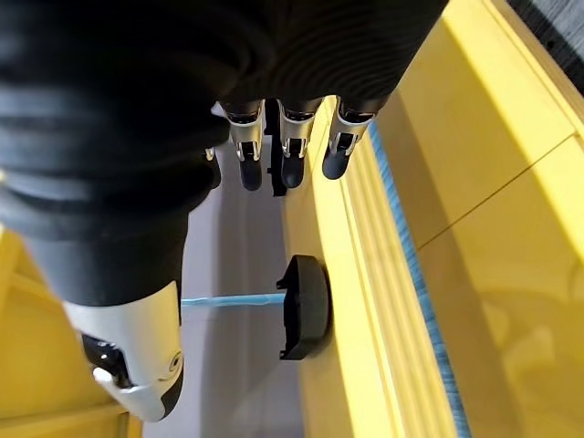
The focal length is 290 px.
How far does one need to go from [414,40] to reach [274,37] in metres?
0.04

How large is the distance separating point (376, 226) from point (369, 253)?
2.6cm

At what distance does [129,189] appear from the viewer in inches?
2.15

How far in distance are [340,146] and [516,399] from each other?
582mm

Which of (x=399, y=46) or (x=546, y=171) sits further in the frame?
(x=546, y=171)

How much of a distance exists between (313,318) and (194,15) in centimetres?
27.4

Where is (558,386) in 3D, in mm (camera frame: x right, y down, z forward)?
(399, 218, 404)

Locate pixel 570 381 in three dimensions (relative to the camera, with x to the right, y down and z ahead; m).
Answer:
(0.401, 0.204, 0.388)

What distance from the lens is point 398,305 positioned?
215 millimetres

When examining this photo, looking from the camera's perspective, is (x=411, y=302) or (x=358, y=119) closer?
(x=358, y=119)

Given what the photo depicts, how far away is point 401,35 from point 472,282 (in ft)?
2.08

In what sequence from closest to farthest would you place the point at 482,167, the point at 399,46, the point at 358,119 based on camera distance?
the point at 399,46 → the point at 358,119 → the point at 482,167

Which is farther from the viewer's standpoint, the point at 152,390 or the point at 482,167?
the point at 482,167

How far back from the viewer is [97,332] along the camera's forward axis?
0.233 feet

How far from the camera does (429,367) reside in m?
0.20

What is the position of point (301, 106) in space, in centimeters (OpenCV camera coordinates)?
(1.1, -5.8, 13.2)

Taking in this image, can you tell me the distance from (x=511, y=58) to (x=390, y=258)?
0.51 metres

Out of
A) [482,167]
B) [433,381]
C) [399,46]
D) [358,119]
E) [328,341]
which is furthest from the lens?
[482,167]

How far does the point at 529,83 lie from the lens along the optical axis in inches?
18.08

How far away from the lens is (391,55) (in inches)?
2.97

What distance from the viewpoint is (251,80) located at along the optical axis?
76 millimetres

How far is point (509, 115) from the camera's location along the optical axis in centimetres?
49.2

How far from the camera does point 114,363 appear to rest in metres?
0.08
